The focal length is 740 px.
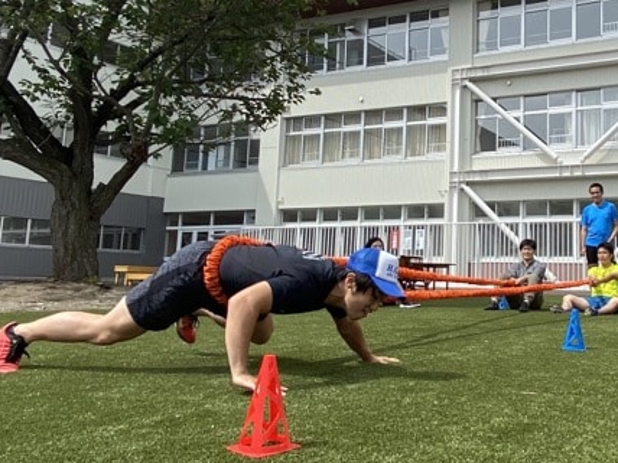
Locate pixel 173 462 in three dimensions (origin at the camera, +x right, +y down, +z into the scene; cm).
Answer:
(-45, 85, 305)

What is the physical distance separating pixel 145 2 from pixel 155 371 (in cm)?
1015

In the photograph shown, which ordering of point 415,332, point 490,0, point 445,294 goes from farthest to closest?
point 490,0
point 415,332
point 445,294

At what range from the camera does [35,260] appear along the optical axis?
29.4 meters

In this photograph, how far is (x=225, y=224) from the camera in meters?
29.1

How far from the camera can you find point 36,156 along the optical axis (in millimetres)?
14567

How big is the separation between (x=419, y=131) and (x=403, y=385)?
66.0 ft

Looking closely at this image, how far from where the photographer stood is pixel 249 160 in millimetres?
28340

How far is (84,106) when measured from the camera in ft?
47.5

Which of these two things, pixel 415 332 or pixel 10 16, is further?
pixel 10 16

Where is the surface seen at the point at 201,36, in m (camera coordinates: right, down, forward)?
(-1.75, -3.44, 13.63)

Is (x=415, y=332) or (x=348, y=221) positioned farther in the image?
(x=348, y=221)

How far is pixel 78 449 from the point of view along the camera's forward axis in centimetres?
332

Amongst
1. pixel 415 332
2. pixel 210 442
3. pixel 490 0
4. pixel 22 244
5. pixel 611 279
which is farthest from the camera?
pixel 22 244

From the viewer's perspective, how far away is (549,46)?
21.0m

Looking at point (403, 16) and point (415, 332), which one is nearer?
point (415, 332)

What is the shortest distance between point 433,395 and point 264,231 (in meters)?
19.5

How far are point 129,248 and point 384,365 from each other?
27.8 metres

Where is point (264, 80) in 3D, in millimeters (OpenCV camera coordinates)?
(-757, -3034, 15198)

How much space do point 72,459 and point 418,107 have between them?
21721 millimetres

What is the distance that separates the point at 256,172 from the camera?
91.3ft

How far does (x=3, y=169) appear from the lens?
28.5 m

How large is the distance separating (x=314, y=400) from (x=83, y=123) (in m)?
11.5
